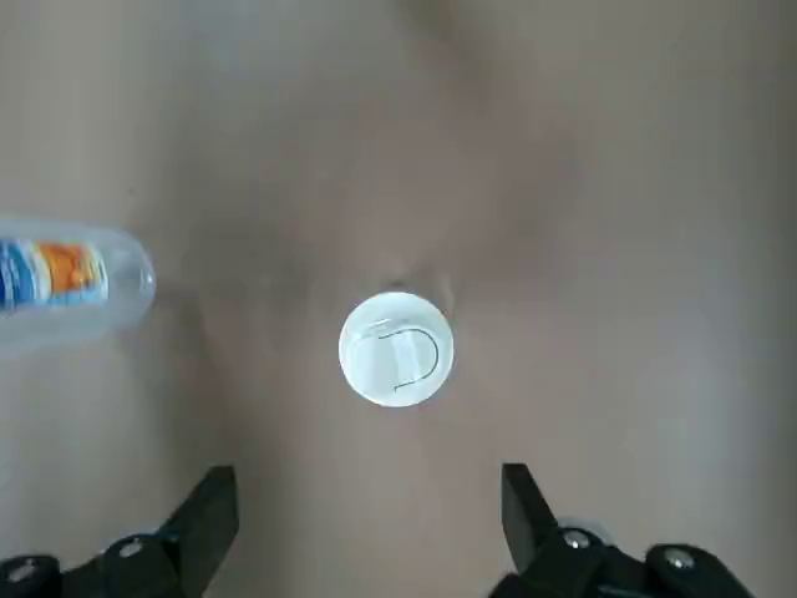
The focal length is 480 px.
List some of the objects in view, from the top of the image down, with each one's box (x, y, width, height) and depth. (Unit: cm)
clear plastic bottle: [0, 219, 156, 135], 33.5 cm
white round bottle: [339, 292, 116, 115], 21.7 cm

